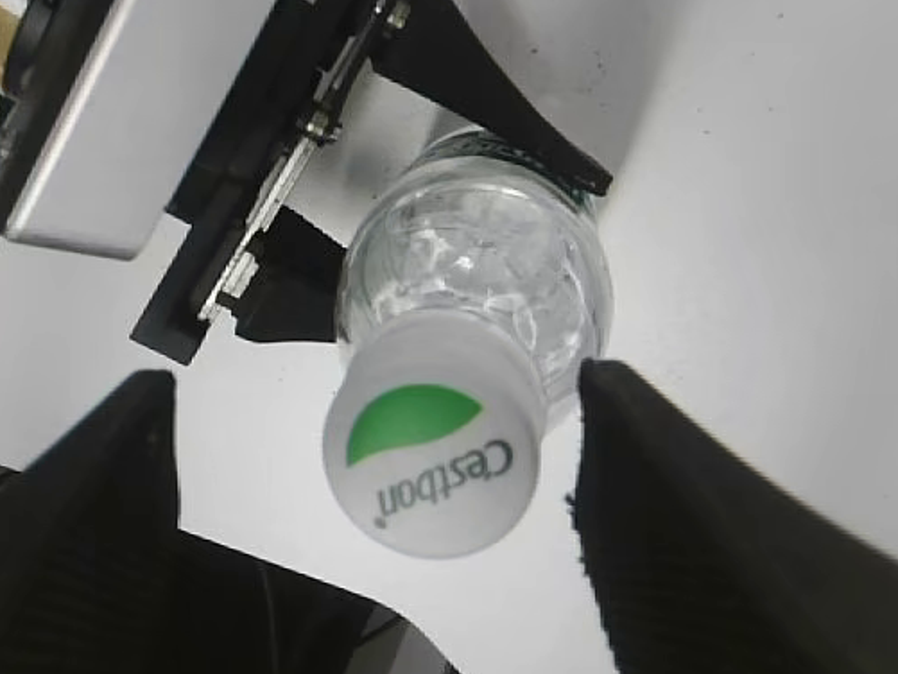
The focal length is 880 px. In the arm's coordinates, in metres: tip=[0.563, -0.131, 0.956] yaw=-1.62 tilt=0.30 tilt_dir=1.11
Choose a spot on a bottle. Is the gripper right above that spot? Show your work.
Bottle: pixel (475, 294)
Going straight down, the gripper lands at: (377, 435)
Gap right in the picture: about 0.007 m
Gap up in the picture: about 0.005 m
Picture right, in the arm's axes = (cos(yaw), sin(yaw)) = (cos(-1.62), sin(-1.62)) = (-0.049, -0.999)
Picture up, in the arm's axes = (-sin(yaw), cos(yaw)) = (0.999, -0.049)
Move = gap right * picture right + gap up * picture up = 0.007 * (-0.049, -0.999) + 0.005 * (0.999, -0.049) = (0.005, -0.007) m
Target = tip + move = (0.563, -0.131) + (0.005, -0.007) = (0.568, -0.138) m
Distance to move = sqrt(0.005^2 + (-0.007)^2) = 0.009 m
Lined up (within 0.02 m)? 0.009 < 0.02, so yes
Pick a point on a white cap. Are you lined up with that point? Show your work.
White cap: pixel (436, 423)
Going straight down, the gripper lands at: (377, 435)
Gap right in the picture: about 0.009 m
Gap up in the picture: about 0.004 m
Picture right, in the arm's axes = (cos(yaw), sin(yaw)) = (cos(-1.62), sin(-1.62)) = (-0.049, -0.999)
Picture up, in the arm's axes = (-sin(yaw), cos(yaw)) = (0.999, -0.049)
Move = gap right * picture right + gap up * picture up = 0.009 * (-0.049, -0.999) + 0.004 * (0.999, -0.049) = (0.004, -0.009) m
Target = tip + move = (0.563, -0.131) + (0.004, -0.009) = (0.567, -0.140) m
Distance to move = sqrt(0.004^2 + (-0.009)^2) = 0.010 m
Lined up (within 0.02 m)? 0.010 < 0.02, so yes
